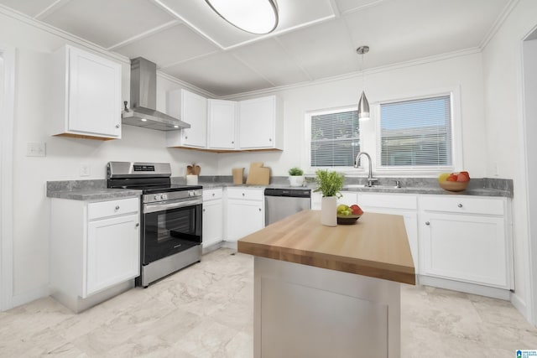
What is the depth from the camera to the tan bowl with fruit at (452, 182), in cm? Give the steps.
Opposite edges: (437, 181), (470, 178)
Real size across the line of sight ≈ 33.0 cm
Size in pixels = √((470 − 437)² + (181 − 178)²) = 33 px
Focal length ≈ 240 px
Depth = focal length × real size / size in pixels = 240 × 33.0 / 33 = 240.0 cm
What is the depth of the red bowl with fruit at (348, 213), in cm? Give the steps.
Opposite edges: (337, 213), (363, 213)
Real size across the line of sight ≈ 15.5 cm
Size in pixels = 363 − 337 = 26 px
Depth = focal length × real size / size in pixels = 240 × 15.5 / 26 = 143.1 cm
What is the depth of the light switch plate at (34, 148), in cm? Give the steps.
Opposite edges: (26, 149), (45, 149)
Real size across the line of sight ≈ 18.2 cm
Size in pixels = 45 − 26 = 19 px
Depth = focal length × real size / size in pixels = 240 × 18.2 / 19 = 229.9 cm
